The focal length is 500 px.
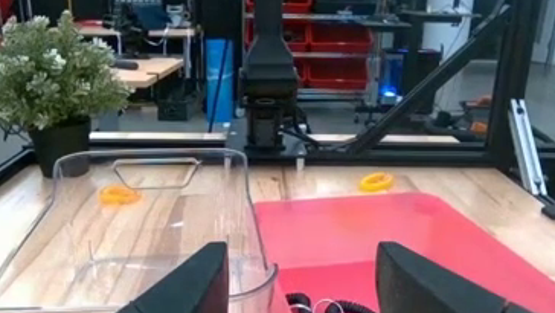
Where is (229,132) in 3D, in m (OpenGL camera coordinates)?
(-0.083, 0.041, -0.852)

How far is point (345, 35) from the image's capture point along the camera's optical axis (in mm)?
3723

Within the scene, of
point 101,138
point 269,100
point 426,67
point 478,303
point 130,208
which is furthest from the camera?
point 426,67

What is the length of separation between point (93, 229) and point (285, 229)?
0.745ft

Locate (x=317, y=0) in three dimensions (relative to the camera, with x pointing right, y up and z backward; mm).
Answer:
(289, 1124, -3646)

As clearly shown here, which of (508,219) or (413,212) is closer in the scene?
(413,212)

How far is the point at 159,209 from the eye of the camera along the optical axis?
0.595 m

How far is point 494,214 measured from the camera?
614 mm

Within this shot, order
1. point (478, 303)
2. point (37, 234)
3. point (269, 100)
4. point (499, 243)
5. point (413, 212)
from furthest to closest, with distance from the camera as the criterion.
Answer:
point (269, 100) > point (37, 234) > point (413, 212) > point (499, 243) > point (478, 303)

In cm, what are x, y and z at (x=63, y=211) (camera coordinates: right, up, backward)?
(-23.7, -6.1, -53.3)

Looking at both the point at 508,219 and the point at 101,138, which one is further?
the point at 101,138

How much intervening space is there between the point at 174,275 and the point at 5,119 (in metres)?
0.627

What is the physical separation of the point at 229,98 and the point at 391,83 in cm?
119.4

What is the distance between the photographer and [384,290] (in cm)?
9.9

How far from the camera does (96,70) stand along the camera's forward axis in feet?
2.175

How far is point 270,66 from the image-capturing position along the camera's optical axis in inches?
27.84

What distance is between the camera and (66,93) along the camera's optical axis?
632mm

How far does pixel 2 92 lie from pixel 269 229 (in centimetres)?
40.3

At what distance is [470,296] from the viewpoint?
7.8 cm

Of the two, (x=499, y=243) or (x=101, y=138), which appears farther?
(x=101, y=138)

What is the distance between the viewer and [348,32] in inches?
146.44

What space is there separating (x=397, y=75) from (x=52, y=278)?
3473mm

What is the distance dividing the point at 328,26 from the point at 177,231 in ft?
11.095
